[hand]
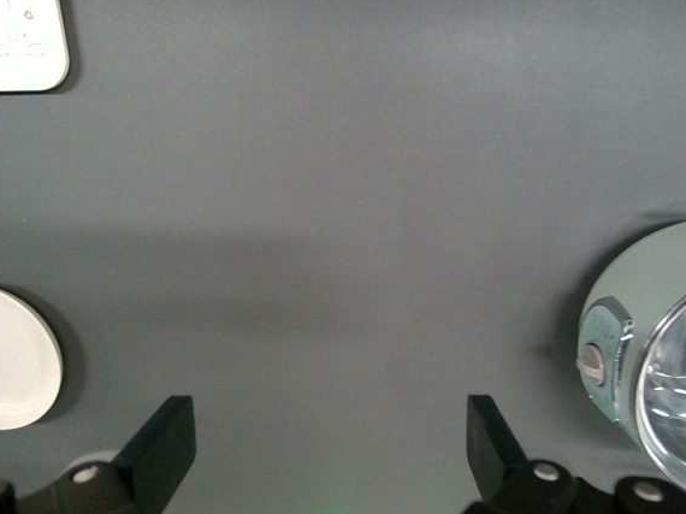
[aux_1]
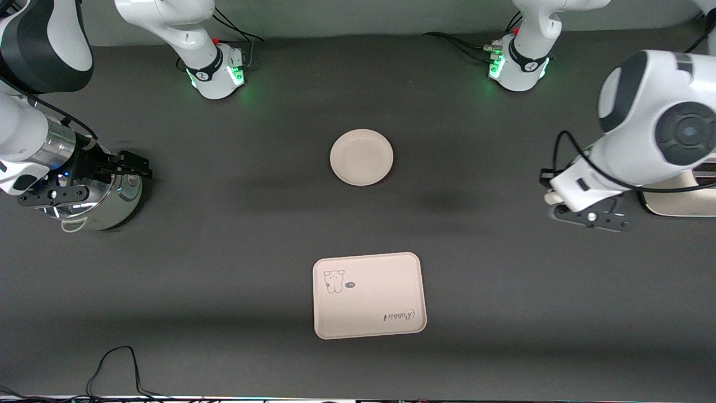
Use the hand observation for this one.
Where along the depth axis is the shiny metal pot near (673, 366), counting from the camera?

445 millimeters

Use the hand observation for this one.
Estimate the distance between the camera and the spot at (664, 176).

472 millimeters

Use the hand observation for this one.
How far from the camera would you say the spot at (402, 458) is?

599 millimeters

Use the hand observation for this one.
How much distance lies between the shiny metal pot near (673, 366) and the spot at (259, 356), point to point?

444 millimeters

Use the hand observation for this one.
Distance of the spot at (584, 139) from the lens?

469 millimeters

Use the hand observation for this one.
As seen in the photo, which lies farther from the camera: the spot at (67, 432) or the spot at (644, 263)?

the spot at (67, 432)

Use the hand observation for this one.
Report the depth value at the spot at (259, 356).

576 millimeters

